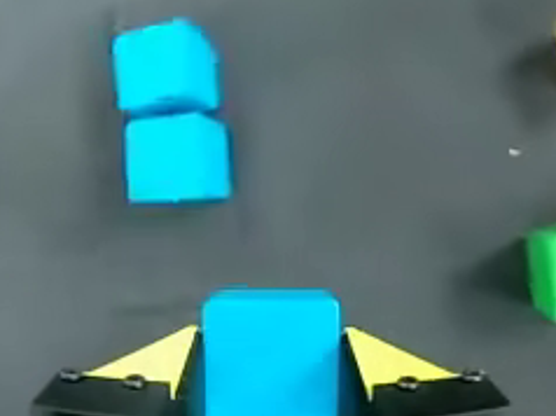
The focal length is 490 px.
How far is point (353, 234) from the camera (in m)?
0.18
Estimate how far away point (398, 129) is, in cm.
18.3
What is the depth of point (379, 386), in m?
0.08
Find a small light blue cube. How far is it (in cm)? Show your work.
Location: (178, 162)
Opposite edges: (124, 162), (227, 155)
Apparent size = sqrt((227 - 124)^2 + (162 - 155)^2) = 103 px
Actual size ≈ 3.8 cm
Depth = focal length * actual size / apparent size = 490 * 3.8 / 103 = 18.1 cm
